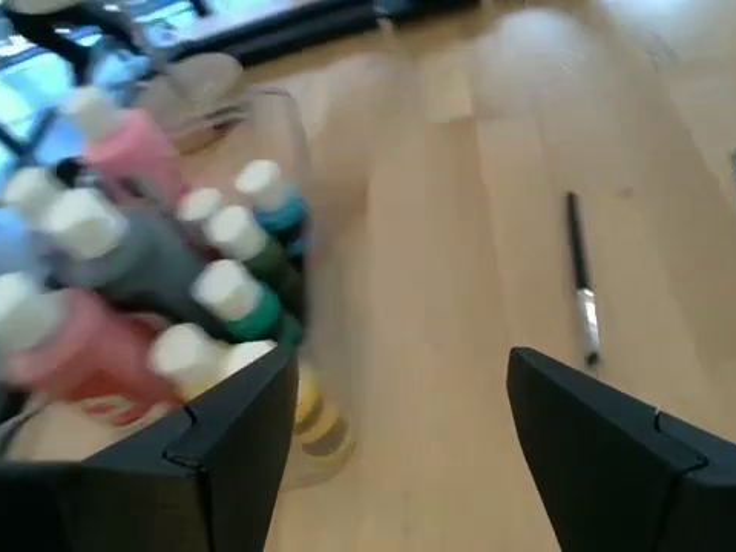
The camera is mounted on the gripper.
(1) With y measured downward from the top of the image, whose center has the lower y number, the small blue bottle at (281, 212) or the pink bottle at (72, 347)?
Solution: the small blue bottle
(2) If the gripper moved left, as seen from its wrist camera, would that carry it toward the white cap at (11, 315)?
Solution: yes
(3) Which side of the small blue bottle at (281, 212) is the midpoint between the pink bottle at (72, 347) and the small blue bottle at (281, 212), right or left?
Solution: left
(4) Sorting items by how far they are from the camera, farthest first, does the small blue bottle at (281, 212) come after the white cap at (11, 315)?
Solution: no
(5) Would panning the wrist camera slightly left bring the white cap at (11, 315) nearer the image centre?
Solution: yes
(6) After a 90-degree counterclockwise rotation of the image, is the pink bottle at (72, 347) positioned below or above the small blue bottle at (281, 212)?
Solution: below
